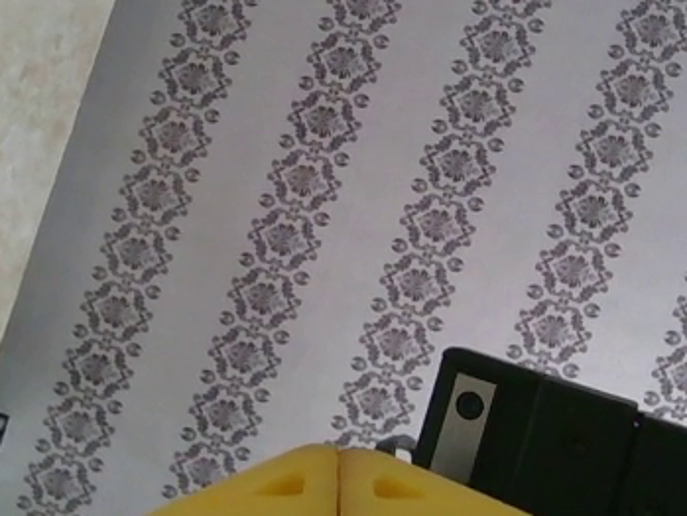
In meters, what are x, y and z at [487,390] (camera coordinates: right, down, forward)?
(0.030, 0.028, 0.167)

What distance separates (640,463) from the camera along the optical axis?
5.80 inches

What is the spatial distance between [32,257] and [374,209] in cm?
33.6

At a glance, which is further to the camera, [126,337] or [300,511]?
[126,337]

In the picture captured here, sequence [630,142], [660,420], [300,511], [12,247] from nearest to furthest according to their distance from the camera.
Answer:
[300,511], [660,420], [12,247], [630,142]

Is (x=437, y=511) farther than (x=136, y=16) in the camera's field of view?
No

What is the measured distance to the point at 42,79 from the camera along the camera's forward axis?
1.938ft

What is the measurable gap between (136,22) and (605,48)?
17.69 inches

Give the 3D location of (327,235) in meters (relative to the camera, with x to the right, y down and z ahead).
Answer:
(-0.015, -0.022, 0.742)

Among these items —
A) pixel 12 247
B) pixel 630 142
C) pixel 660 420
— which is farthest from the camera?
pixel 630 142

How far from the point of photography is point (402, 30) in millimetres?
728

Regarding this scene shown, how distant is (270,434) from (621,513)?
63.3 centimetres

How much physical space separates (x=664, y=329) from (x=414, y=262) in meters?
0.242

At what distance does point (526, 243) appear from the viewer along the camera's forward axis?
28.95 inches

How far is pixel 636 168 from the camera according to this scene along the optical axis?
726 mm

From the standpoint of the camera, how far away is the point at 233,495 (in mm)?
78

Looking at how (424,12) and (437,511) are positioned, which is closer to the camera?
(437,511)

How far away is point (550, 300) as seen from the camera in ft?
2.421

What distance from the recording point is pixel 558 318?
0.739 meters

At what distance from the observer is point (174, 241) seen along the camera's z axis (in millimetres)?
748

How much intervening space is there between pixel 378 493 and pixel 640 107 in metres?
0.718

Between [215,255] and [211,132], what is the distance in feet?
0.386

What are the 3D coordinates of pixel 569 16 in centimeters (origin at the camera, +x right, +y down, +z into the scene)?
(21.4, -22.8, 72.0)
